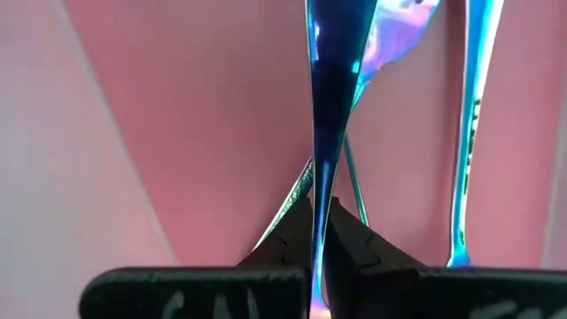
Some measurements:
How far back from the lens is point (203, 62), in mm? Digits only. 95
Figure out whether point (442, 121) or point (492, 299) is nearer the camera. point (492, 299)
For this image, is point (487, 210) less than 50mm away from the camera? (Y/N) N
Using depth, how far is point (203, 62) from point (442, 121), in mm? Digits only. 87
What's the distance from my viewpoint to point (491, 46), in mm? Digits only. 94
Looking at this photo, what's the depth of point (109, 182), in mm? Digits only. 108
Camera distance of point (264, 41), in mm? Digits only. 93
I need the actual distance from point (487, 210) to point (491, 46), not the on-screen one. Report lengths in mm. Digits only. 65
